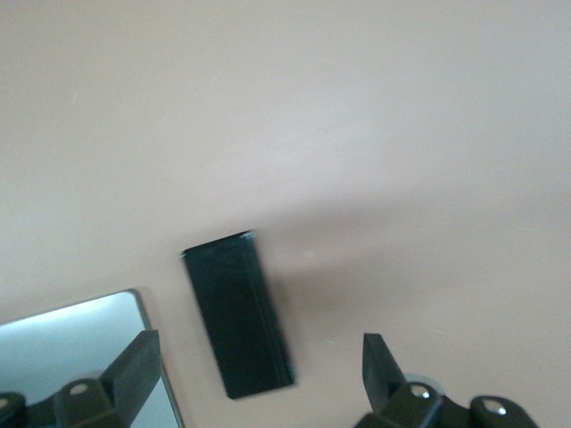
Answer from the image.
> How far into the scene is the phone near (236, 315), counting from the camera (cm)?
33.6 cm.
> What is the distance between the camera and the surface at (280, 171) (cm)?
33.3 cm.
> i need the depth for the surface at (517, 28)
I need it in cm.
31.1 cm.
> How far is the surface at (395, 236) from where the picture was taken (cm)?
33.2 cm.
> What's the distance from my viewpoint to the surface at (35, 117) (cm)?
33.8 cm.
